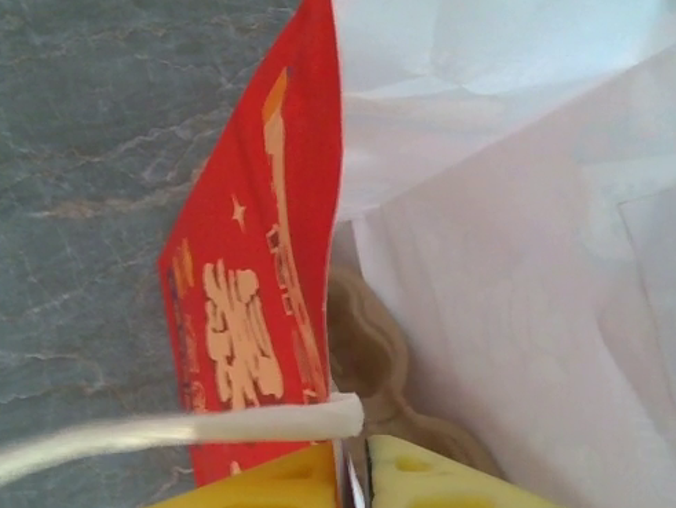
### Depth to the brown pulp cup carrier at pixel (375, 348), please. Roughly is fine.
I'd estimate 291mm.

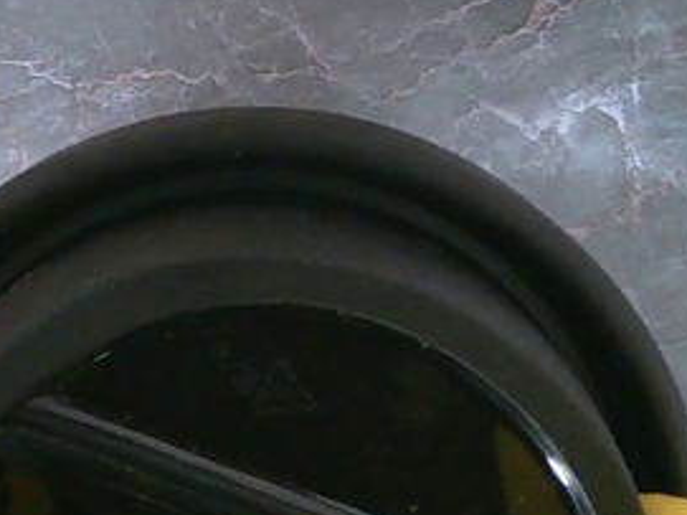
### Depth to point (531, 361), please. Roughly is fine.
I'd estimate 80mm.

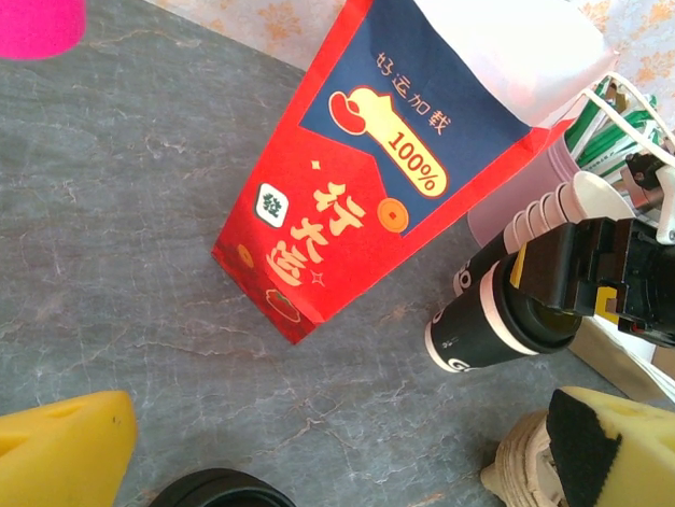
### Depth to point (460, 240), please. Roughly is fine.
I'd estimate 556mm.

